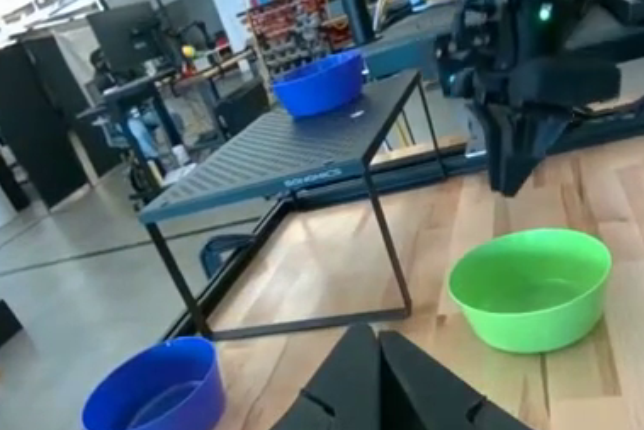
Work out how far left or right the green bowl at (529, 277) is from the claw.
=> Right by 154 mm.
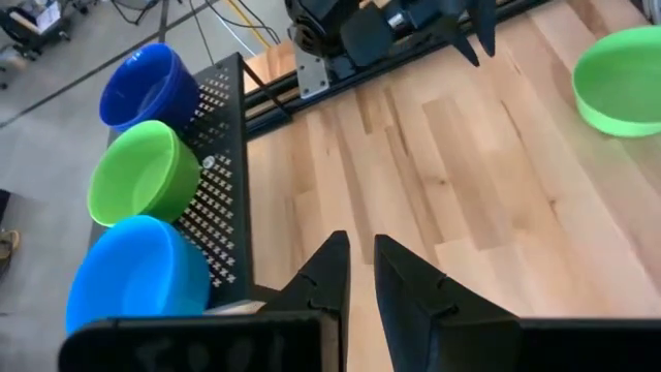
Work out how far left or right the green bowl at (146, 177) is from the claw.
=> Left by 235 mm.
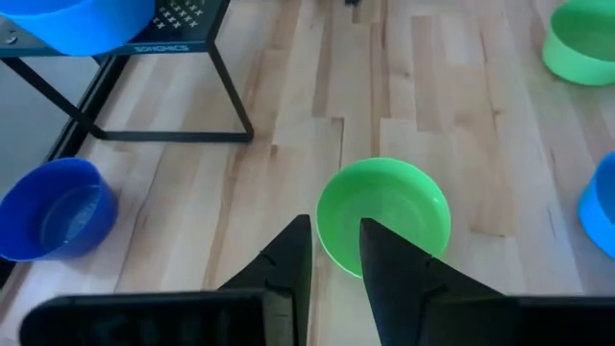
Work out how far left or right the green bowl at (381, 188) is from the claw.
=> Right by 65 mm.
